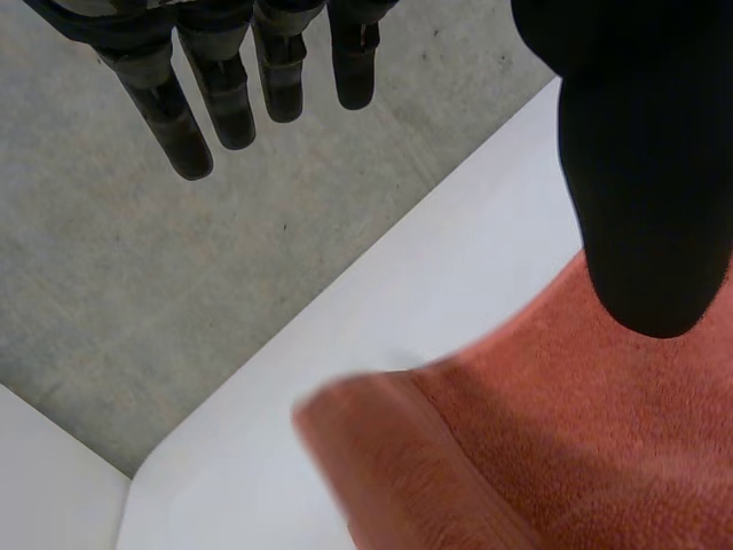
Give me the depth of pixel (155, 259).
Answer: 54.2 cm
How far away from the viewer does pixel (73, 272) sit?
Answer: 51.4 cm
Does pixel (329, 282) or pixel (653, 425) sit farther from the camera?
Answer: pixel (329, 282)
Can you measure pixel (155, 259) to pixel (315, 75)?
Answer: 30.9 cm
